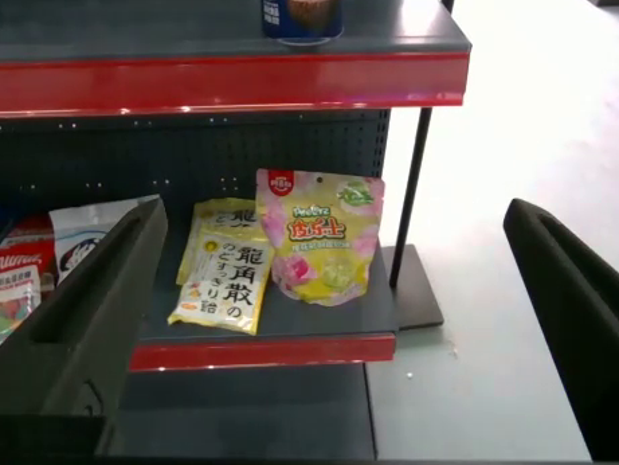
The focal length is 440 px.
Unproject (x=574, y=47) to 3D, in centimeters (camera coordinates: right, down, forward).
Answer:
(142.8, -99.8, 240.8)

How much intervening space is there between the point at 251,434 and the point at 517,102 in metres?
1.848

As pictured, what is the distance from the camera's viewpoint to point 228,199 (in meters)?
0.822

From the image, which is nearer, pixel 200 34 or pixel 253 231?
pixel 200 34

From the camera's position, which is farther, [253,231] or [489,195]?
[489,195]

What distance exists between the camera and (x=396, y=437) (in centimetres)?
104.5

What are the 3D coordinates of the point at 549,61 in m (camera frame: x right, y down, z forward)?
(1.237, -0.881, 2.293)

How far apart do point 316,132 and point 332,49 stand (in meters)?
0.428

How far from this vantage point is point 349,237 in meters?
0.602

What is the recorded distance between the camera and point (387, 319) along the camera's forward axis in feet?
2.182

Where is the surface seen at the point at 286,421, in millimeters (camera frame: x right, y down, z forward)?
(-49, 409, 958)

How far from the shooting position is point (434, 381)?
1144 mm

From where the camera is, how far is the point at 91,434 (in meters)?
0.061

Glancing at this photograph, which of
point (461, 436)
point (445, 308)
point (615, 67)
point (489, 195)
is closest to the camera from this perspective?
point (461, 436)

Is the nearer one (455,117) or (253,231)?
(253,231)

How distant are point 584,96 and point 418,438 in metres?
1.861

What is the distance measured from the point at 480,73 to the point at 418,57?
2102 mm

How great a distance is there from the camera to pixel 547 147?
183.7cm

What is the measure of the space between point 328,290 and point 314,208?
0.135 metres

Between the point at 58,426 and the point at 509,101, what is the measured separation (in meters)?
2.279

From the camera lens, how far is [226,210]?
79.4 centimetres

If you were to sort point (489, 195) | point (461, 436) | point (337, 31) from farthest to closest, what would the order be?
point (489, 195) > point (461, 436) > point (337, 31)

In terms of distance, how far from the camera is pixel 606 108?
6.704 feet
